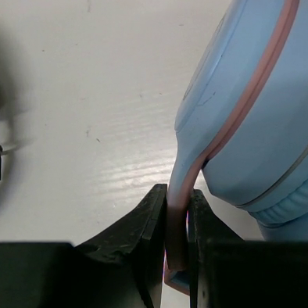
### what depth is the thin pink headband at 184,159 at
10.6 centimeters.

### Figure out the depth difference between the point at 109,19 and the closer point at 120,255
17.1 centimeters.

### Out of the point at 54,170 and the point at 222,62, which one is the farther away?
The point at 54,170.

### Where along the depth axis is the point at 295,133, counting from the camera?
8.1 centimeters.

